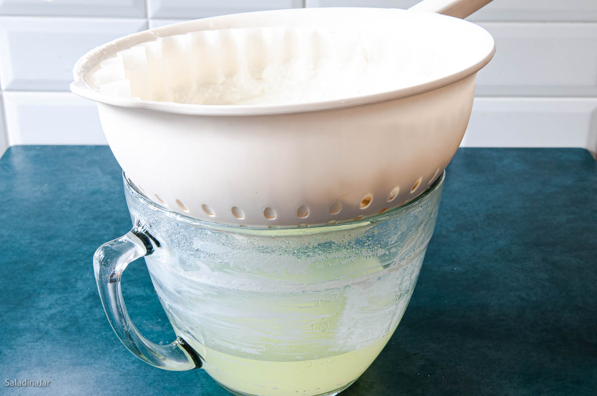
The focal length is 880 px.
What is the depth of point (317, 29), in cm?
68.1
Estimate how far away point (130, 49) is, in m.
0.601
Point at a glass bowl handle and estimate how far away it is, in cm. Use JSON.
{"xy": [117, 309], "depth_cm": 56.0}
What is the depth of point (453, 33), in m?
0.595
